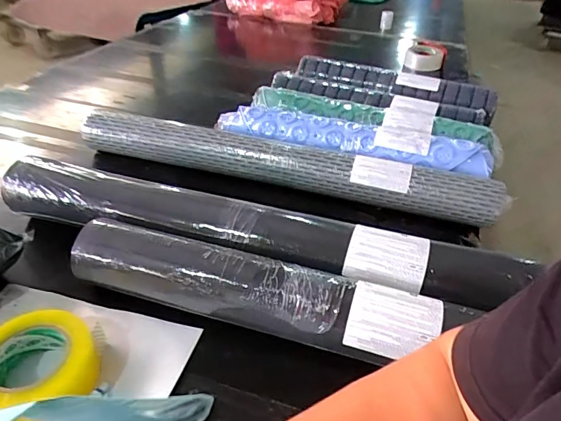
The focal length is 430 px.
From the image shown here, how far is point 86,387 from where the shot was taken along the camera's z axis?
0.475 m

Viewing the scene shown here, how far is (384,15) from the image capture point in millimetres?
1881

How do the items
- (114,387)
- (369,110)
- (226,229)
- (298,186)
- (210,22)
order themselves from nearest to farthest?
1. (114,387)
2. (226,229)
3. (298,186)
4. (369,110)
5. (210,22)

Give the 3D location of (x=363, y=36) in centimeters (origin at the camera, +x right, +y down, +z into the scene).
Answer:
(35.6, -74.2, 180.8)

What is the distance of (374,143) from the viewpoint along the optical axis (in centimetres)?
78.6

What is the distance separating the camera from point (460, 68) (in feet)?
4.698

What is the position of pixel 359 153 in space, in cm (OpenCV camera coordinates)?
(14.6, -10.5, 78.6)

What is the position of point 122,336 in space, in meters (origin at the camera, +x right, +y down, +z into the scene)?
(-0.197, 0.158, 0.543)

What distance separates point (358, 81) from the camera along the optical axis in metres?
1.046

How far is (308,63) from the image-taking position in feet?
3.607

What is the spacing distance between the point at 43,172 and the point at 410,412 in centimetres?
61.6

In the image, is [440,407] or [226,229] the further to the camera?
[226,229]

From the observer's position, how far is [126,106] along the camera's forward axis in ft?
3.501

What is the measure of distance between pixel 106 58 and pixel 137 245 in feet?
3.222

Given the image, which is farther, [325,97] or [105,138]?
[325,97]

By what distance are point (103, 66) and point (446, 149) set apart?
3.359ft

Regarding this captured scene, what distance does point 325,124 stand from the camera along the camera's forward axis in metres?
0.821

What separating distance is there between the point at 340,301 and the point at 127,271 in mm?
278

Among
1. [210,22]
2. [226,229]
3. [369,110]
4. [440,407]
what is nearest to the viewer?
[440,407]

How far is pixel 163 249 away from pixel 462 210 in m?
0.476

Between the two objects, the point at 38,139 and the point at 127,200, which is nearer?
the point at 127,200

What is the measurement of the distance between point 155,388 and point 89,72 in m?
1.013

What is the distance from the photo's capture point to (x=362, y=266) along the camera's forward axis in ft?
1.790
